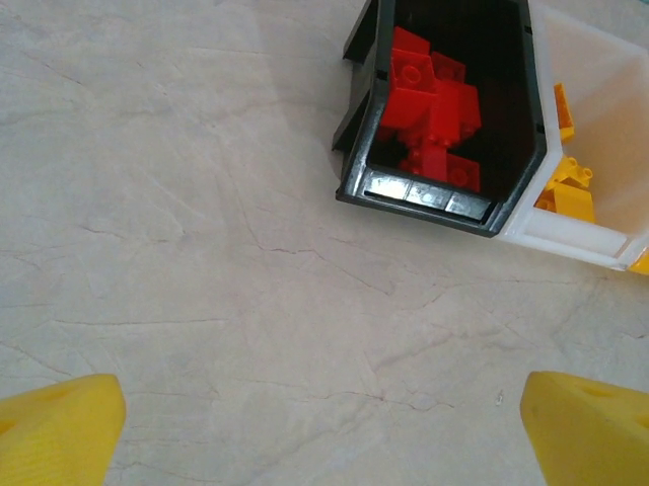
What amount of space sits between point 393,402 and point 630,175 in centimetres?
25.7

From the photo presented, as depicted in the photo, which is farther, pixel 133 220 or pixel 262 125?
pixel 262 125

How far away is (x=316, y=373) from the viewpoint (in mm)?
239

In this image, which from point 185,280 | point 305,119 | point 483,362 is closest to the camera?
point 185,280

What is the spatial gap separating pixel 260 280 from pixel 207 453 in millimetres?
98

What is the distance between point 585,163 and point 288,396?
327 mm

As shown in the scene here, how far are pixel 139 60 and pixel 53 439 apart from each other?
0.270 meters

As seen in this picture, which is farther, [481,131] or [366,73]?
[481,131]

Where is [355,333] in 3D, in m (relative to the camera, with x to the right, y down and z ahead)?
(0.024, 0.057, 0.254)

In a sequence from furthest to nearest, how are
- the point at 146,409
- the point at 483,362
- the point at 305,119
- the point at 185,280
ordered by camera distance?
the point at 305,119 > the point at 483,362 > the point at 185,280 > the point at 146,409

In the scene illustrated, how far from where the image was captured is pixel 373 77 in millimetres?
225

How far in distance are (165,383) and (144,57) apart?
21.7cm

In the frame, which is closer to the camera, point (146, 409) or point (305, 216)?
point (146, 409)

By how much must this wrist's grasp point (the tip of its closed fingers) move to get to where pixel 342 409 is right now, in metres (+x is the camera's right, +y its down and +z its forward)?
(0.013, 0.063, 0.144)

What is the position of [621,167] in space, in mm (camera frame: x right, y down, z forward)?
(244, -62, 318)

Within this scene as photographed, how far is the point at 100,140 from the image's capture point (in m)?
0.246

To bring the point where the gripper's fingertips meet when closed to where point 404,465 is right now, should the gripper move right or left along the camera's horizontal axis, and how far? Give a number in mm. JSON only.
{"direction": "right", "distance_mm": 50}

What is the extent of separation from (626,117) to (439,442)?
299 millimetres

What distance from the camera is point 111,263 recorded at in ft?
0.736

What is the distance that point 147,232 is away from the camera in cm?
23.6

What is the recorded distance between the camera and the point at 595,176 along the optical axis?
0.339m

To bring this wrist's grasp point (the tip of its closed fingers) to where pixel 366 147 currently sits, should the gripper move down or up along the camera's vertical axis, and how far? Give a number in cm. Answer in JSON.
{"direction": "up", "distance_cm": 9.2}

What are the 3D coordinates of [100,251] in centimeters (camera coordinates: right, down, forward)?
(-12.4, 0.4, 22.5)

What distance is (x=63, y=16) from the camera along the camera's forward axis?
26.5 cm

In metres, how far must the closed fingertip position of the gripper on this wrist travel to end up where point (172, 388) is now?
0.151

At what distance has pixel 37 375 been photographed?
0.197 metres

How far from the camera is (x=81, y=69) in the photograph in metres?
0.257
